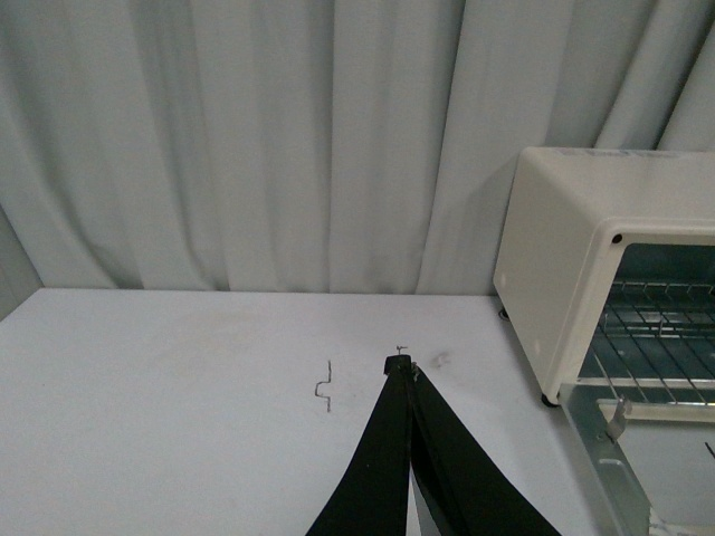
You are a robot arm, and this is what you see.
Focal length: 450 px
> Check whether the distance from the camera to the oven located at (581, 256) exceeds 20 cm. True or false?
True
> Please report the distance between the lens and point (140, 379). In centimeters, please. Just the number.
46
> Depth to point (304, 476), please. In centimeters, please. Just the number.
37
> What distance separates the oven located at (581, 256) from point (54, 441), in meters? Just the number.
0.47
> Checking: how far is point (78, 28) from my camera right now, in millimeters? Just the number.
413
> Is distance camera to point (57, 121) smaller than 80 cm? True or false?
True
